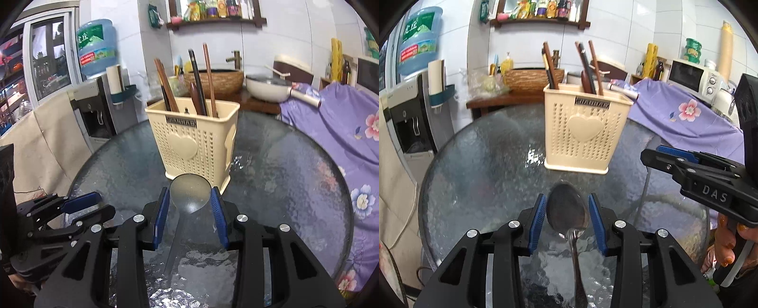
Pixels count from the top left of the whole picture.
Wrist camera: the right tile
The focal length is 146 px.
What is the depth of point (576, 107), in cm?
21.1
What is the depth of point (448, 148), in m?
0.30
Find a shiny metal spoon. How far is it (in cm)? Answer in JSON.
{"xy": [567, 211], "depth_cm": 12.0}
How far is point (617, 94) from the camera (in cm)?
25.1
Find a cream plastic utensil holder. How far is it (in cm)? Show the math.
Pixel: (583, 132)
Edges: (545, 125), (621, 132)
Span in the image = √((621 - 545)² + (132 - 125)²) = 76 px
Physical span ≈ 12.9 cm
Distance = focal length · physical span / span in the image = 146 · 12.9 / 76 = 24.8 cm
